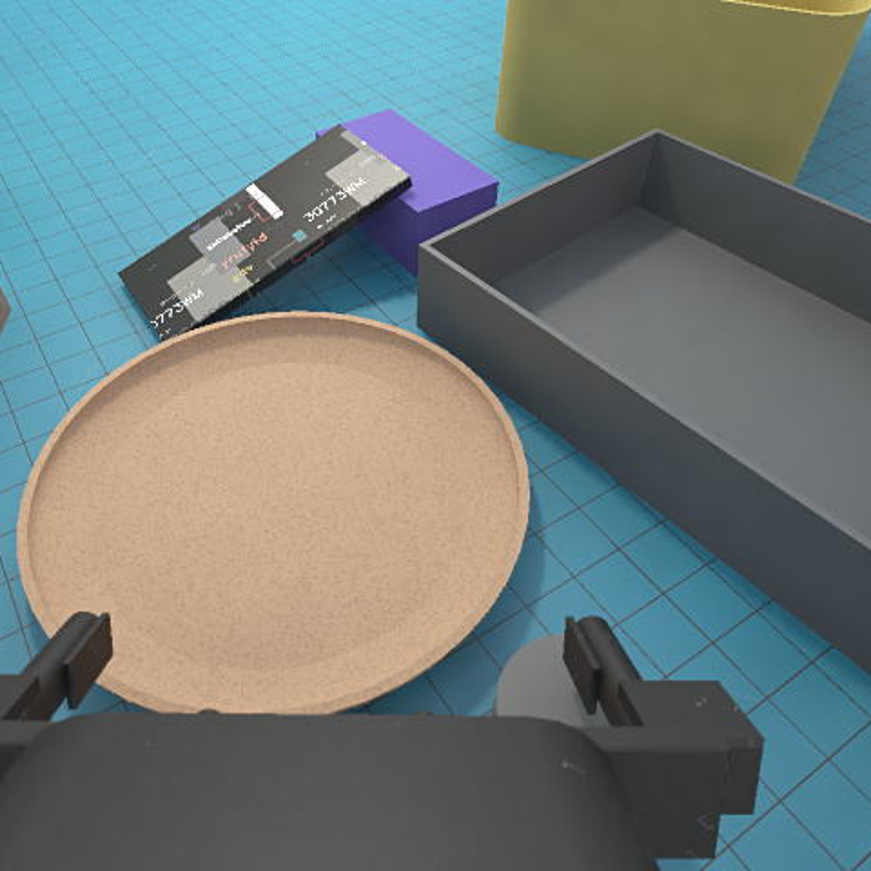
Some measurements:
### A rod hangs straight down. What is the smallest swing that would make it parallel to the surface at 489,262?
0 degrees.

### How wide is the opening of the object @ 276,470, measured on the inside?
0.153 m.

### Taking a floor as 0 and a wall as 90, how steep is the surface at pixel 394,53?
0 degrees.

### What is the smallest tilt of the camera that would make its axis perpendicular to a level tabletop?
41 degrees.

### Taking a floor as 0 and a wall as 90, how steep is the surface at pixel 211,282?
17 degrees.

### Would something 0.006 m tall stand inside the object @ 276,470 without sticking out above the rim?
Yep.

